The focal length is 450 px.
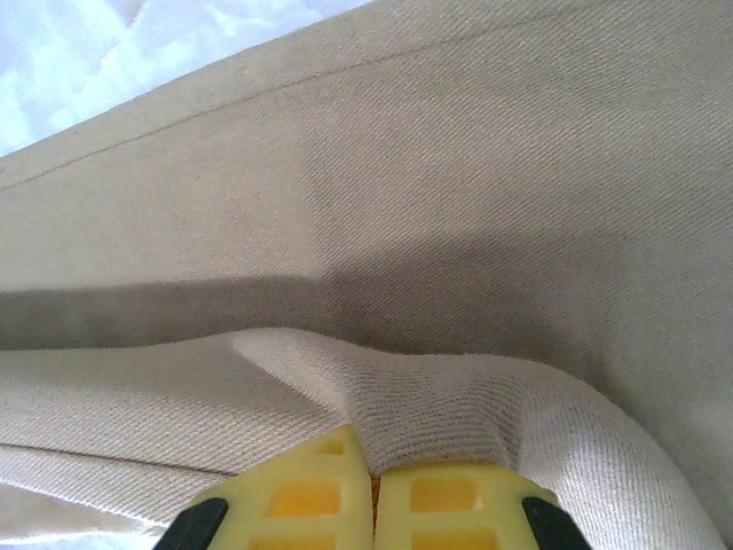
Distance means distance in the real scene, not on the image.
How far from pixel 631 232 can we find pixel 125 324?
9.41 inches

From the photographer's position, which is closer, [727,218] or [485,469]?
[485,469]

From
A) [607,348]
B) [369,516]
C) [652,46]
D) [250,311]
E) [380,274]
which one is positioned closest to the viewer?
[369,516]

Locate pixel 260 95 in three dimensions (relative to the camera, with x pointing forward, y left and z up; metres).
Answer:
(0.163, 0.039, 0.067)

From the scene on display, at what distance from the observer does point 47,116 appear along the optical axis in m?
0.207

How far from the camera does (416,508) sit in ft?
0.233

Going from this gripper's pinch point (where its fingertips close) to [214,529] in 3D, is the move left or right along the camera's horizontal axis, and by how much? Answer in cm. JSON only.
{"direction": "left", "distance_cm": 2.0}

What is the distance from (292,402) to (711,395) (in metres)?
0.132

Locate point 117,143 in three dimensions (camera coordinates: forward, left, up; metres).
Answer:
(0.196, 0.110, 0.060)

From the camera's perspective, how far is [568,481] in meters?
0.123

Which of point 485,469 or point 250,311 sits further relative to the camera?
point 250,311

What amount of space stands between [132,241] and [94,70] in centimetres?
7.5

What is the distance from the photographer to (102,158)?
20.3 cm

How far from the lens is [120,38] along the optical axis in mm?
177

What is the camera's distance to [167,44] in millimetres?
169

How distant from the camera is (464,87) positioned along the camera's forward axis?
13.7 cm

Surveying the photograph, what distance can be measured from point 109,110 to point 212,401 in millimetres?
138

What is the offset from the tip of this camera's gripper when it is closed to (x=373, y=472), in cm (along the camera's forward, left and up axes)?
(-2.2, -0.1, 0.5)

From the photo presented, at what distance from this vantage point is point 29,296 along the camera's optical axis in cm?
26.6

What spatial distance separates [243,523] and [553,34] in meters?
0.137

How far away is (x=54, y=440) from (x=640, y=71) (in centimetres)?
22.0

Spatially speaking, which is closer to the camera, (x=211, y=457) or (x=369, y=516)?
(x=369, y=516)

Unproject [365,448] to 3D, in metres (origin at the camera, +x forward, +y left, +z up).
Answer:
(0.079, 0.000, -0.030)

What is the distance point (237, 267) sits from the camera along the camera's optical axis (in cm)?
19.7

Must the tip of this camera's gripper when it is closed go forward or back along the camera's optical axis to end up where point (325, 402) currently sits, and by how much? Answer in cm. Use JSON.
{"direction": "forward", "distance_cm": 3.1}

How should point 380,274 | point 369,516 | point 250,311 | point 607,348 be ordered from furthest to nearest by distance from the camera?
point 250,311
point 380,274
point 607,348
point 369,516

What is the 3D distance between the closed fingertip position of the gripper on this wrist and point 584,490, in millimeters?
71
